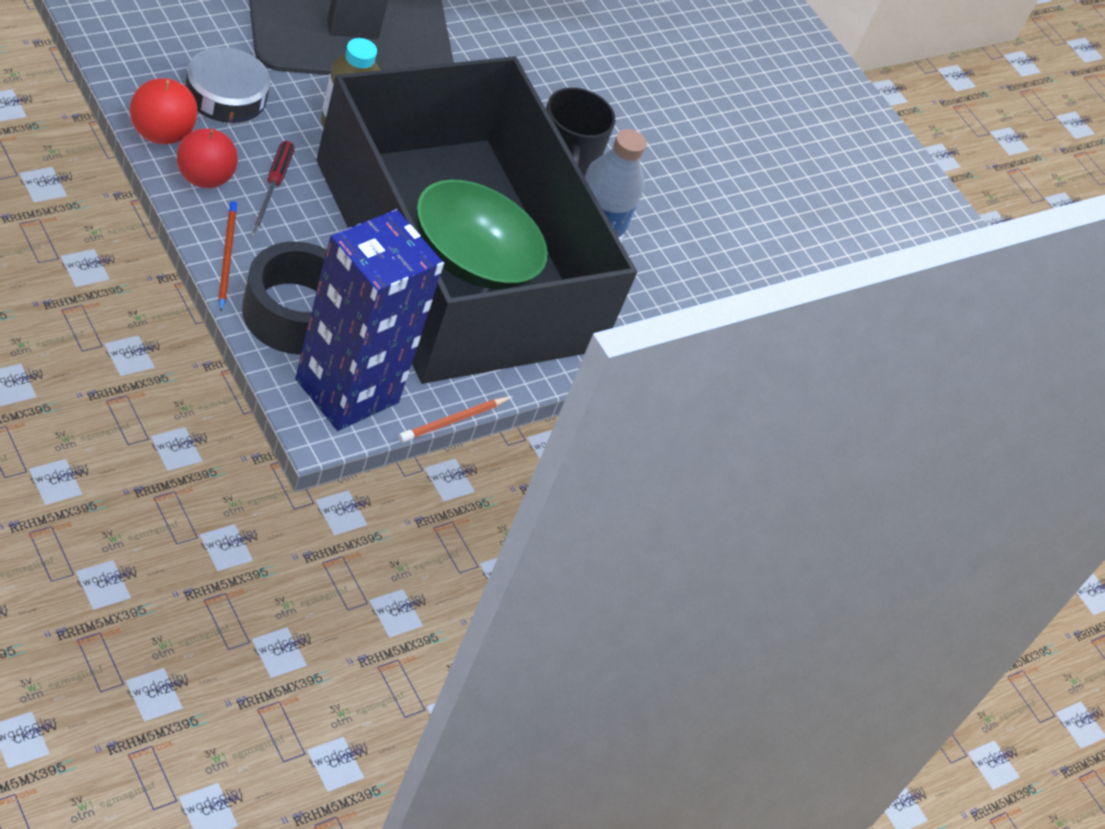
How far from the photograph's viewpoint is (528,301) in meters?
1.770

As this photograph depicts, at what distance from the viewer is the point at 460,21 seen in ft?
7.050

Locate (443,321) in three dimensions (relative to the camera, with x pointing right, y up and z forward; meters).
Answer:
(-0.100, 0.086, 1.738)

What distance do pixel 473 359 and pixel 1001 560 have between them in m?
0.594

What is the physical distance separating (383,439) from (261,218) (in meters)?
0.278

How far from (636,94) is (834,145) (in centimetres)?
23.9

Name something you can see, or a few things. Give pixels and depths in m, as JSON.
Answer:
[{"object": "pencil", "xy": [450, 419], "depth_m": 1.781}, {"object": "box", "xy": [366, 319], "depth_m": 1.628}]

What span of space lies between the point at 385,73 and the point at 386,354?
0.344m

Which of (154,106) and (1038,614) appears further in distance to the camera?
(1038,614)

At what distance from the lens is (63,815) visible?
2.385m

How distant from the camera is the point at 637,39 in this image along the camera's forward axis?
2.212 m

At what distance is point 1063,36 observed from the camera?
3997mm

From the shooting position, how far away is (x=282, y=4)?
207.4 cm

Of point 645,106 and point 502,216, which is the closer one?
point 502,216

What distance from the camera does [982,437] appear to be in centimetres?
163.2

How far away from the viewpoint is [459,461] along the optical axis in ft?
9.483

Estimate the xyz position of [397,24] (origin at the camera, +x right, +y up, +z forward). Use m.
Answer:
(-0.172, 0.434, 2.102)

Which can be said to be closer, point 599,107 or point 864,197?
point 599,107
